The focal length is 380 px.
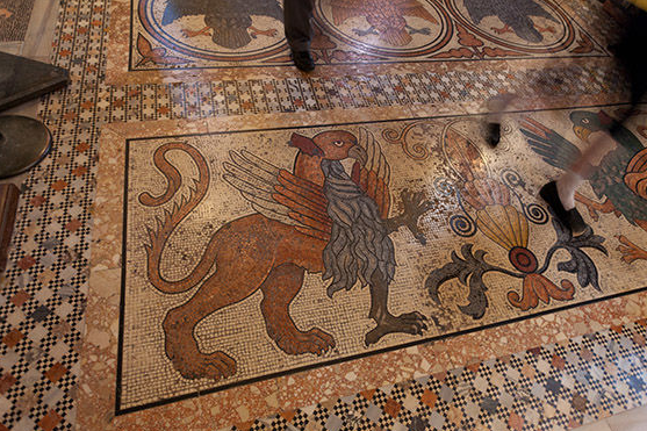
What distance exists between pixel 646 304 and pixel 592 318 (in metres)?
0.26

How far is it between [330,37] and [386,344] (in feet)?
5.51

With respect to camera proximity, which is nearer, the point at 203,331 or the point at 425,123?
the point at 203,331

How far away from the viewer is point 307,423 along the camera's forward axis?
3.44 ft

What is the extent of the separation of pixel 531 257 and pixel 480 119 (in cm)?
75

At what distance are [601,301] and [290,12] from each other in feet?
5.82

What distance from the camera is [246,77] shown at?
72.4 inches

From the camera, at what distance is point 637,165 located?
185 centimetres

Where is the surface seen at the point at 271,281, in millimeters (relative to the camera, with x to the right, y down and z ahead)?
(-177, 224, 1265)

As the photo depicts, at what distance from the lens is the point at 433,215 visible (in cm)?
151

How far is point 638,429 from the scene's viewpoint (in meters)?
1.16

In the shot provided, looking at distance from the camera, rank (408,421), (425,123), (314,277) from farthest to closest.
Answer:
(425,123) → (314,277) → (408,421)

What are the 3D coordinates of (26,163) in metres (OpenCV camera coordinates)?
(-1.10, -0.19, 1.38)

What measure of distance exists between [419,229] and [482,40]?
5.03ft

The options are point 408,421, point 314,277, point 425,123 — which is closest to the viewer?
point 408,421

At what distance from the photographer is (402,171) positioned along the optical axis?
5.31 feet

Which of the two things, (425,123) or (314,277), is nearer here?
(314,277)

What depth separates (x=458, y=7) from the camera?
2.51m

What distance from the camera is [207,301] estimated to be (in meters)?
1.20

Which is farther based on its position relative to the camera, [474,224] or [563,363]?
[474,224]

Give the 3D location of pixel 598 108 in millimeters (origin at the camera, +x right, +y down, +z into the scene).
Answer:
(1484, -575, 2064)

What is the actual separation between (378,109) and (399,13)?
93cm

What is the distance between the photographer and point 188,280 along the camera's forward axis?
4.02ft
